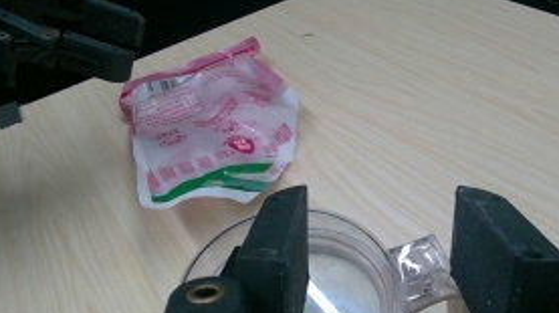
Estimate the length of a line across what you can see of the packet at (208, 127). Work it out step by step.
Actual span ≈ 13.1 cm
Opposite edges: (134, 143), (298, 109)
Span in the image = √((298 - 134)² + (143 - 109)²) = 167 px
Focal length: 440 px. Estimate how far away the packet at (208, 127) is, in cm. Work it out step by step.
Depth = focal length · actual span / span in the image = 440 · 13.1 / 167 = 34.5 cm
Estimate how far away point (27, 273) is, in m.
0.301
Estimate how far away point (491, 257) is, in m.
0.083
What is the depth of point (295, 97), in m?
0.379
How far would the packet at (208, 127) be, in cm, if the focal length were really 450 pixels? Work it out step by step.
Depth = focal length · actual span / span in the image = 450 · 13.1 / 167 = 35.3 cm
